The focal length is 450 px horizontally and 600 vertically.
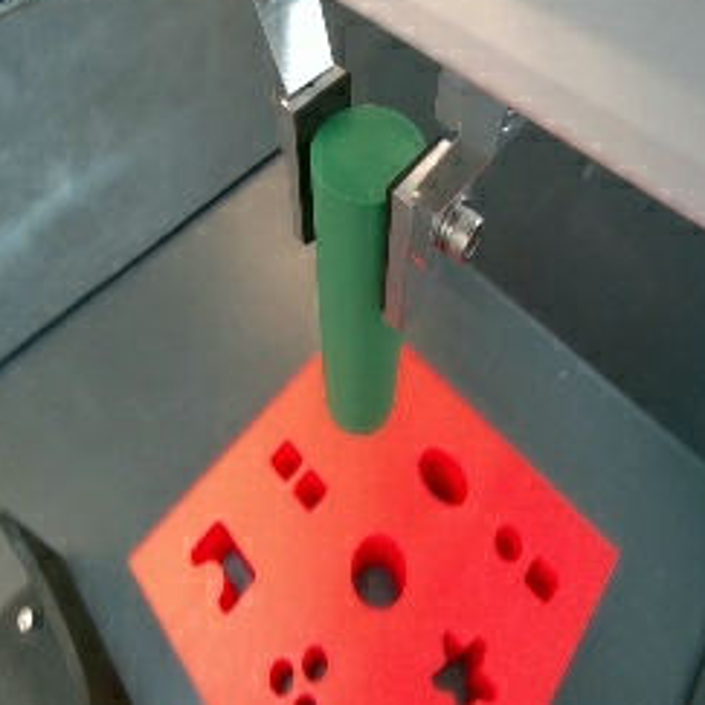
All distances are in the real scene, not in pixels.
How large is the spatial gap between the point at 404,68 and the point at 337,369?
1.157 ft

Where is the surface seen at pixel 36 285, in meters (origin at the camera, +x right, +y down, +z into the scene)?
(-0.307, -0.049, 0.425)

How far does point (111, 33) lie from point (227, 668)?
0.470 m

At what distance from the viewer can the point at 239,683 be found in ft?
0.854

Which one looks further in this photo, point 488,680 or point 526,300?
point 526,300

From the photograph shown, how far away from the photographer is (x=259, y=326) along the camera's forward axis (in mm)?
438

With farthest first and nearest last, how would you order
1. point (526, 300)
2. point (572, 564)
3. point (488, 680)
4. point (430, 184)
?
point (526, 300) > point (572, 564) > point (488, 680) > point (430, 184)

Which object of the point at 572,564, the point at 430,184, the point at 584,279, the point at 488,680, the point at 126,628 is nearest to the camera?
the point at 430,184

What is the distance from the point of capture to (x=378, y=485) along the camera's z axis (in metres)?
0.316

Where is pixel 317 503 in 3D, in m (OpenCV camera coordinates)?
(-0.026, 0.085, 0.339)

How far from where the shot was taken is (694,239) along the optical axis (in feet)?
1.068

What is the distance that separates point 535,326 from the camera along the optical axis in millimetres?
442

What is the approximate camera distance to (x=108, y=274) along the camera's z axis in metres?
0.456

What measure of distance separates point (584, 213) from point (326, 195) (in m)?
0.326

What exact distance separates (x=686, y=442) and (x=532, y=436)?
126 millimetres

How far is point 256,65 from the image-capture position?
21.06 inches

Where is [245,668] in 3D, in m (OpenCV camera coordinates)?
(-0.063, 0.140, 0.264)

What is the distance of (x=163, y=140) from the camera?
485mm

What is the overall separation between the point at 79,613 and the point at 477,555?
269 mm

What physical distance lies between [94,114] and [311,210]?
1.398 ft

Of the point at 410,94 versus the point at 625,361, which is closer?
the point at 625,361

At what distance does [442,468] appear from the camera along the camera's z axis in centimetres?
33.8

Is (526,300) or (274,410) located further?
(526,300)
